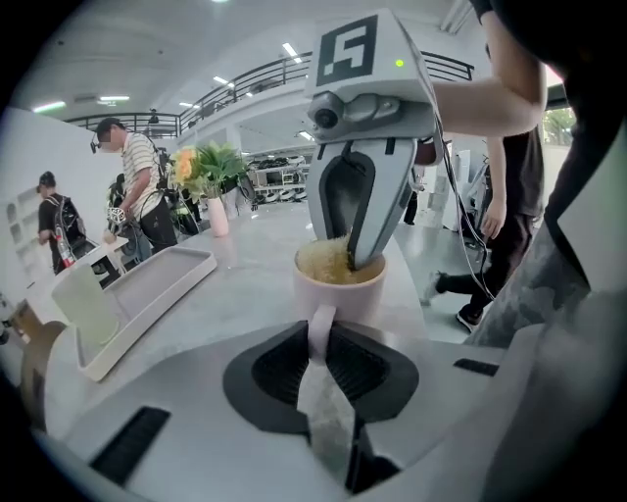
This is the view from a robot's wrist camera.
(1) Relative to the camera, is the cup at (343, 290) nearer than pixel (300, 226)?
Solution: yes
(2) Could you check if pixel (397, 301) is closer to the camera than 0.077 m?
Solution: no
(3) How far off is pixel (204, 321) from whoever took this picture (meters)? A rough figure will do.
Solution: Around 0.16 m.
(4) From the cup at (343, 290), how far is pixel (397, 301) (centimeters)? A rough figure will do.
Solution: Looks like 15 cm.
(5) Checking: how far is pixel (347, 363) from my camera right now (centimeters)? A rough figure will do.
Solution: Depth: 7 cm.
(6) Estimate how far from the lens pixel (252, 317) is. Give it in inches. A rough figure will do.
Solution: I'd say 7 in.
